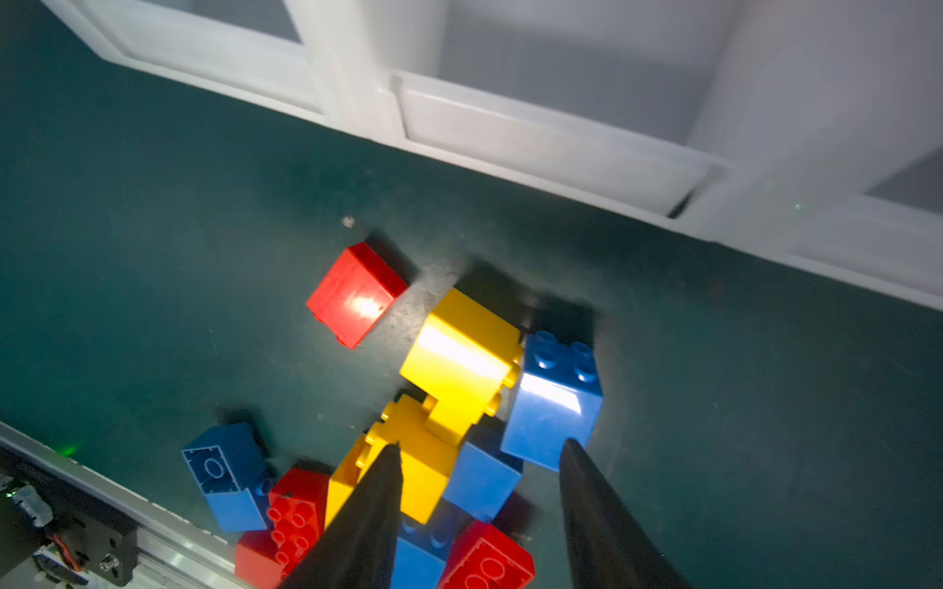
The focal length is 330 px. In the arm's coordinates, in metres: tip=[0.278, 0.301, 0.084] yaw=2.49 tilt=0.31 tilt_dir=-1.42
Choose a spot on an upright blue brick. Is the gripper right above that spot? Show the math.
Upright blue brick: pixel (554, 403)
Where the gripper would land: (492, 381)
Gap right in the picture ≈ 0.024 m
Gap up in the picture ≈ -0.005 m
Picture right, in the arm's axes = (cos(yaw), sin(yaw)) = (cos(2.49), sin(2.49)) = (-0.795, 0.606)
Picture up, in the arm's axes = (-sin(yaw), cos(yaw)) = (-0.606, -0.795)
Move = gap right × picture right + gap up × picture up = 0.024 × (-0.795, 0.606) + (-0.005) × (-0.606, -0.795) = (-0.016, 0.019) m
Target = tip + move = (0.278, 0.301) + (-0.016, 0.019) = (0.262, 0.320) m
Distance to move = √((-0.016)² + 0.019²) = 0.025 m
Lined up (within 0.02 m)? 0.025 ≥ 0.02, so no
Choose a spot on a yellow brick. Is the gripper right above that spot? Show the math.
Yellow brick: pixel (462, 357)
Where the gripper would land: (492, 381)
Gap right in the picture ≈ -0.012 m
Gap up in the picture ≈ 0.010 m
Picture right, in the arm's axes = (cos(yaw), sin(yaw)) = (cos(2.49), sin(2.49)) = (-0.795, 0.606)
Picture up, in the arm's axes = (-sin(yaw), cos(yaw)) = (-0.606, -0.795)
Move = gap right × picture right + gap up × picture up = -0.012 × (-0.795, 0.606) + 0.010 × (-0.606, -0.795) = (0.003, -0.015) m
Target = tip + move = (0.278, 0.301) + (0.003, -0.015) = (0.281, 0.286) m
Distance to move = √(0.003² + (-0.015)²) = 0.015 m
Lined up (within 0.02 m)? 0.015 < 0.02, so yes
